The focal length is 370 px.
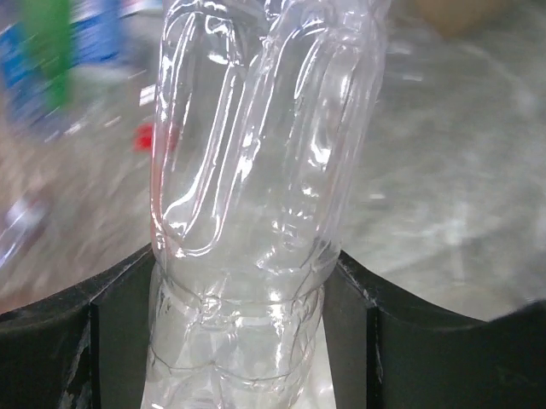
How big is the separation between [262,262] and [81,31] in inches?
11.81

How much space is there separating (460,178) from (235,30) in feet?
0.59

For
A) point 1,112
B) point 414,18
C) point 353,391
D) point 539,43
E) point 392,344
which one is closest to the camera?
point 392,344

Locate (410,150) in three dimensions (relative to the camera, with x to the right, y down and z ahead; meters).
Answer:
(0.092, -0.036, 0.251)

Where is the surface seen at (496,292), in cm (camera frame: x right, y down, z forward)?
(13.6, 5.4, 23.0)

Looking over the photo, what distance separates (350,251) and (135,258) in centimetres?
18.1

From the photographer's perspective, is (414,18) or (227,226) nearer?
(227,226)

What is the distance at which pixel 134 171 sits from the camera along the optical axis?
35.9 cm

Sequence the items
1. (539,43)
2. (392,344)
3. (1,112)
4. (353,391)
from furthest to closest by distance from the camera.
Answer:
(1,112) → (539,43) → (353,391) → (392,344)

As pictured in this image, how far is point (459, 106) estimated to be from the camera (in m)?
0.24

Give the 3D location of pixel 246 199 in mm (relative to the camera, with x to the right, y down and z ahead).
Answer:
(-9, -2, 132)

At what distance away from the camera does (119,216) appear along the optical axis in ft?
1.21

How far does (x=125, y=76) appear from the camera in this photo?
364mm

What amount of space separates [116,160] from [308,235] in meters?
0.30

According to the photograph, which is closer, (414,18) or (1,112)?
(414,18)

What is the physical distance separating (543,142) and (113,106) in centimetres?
36.1

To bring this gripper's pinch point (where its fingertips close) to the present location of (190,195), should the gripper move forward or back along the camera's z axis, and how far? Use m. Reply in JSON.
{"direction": "back", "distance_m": 0.018}

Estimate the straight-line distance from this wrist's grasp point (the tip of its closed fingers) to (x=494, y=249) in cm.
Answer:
16.9

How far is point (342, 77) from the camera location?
5.22 inches

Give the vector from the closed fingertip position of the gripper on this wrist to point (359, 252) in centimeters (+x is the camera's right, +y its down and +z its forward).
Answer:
(7.3, 1.6, 11.7)

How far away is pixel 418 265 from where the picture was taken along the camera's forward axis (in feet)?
0.82

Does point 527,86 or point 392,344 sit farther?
point 527,86

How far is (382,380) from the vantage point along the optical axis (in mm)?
73

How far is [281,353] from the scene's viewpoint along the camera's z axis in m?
0.14

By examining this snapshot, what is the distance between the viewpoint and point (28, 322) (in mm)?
65

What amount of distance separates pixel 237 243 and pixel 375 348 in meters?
0.07

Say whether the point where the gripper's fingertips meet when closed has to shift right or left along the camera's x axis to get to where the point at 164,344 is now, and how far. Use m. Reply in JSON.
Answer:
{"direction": "left", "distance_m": 0.029}
